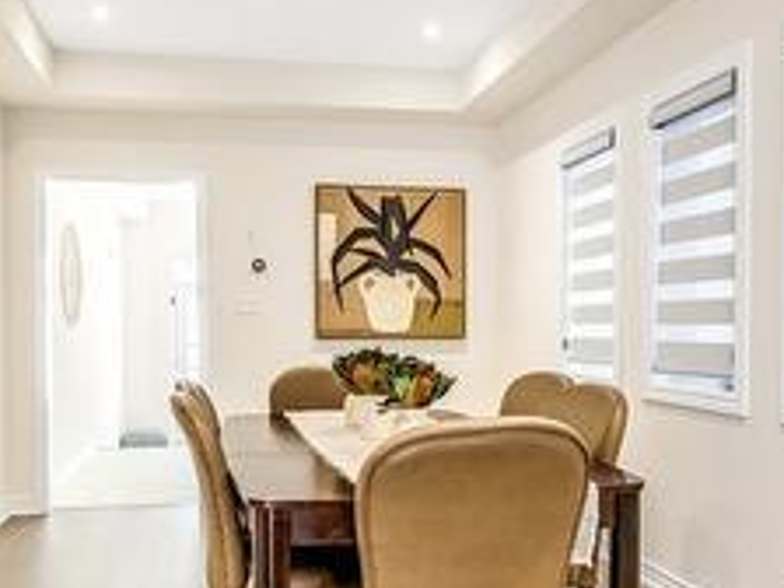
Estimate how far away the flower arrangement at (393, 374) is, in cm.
283.4
